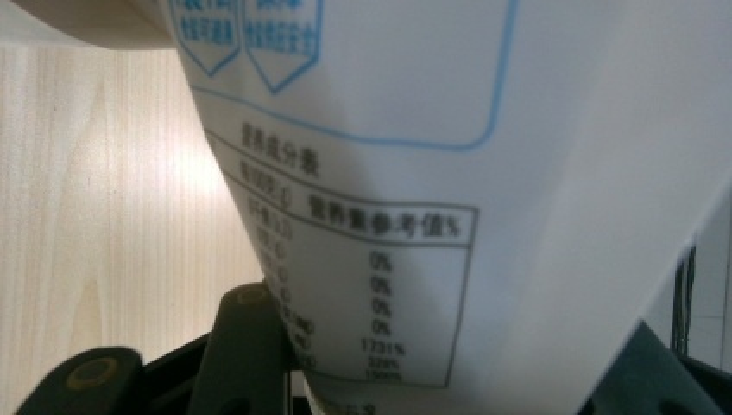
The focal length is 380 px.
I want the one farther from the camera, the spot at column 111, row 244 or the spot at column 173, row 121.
The spot at column 173, row 121 is the farther one.
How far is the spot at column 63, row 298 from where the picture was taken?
It's 0.144 m away.
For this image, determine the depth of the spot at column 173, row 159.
That's 0.207 m.
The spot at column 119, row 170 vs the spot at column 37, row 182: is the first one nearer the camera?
no
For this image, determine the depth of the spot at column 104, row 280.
Depth: 0.165 m.
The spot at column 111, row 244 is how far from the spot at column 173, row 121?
roughly 0.075 m
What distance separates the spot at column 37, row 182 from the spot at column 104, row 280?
Straight line: 0.054 m.
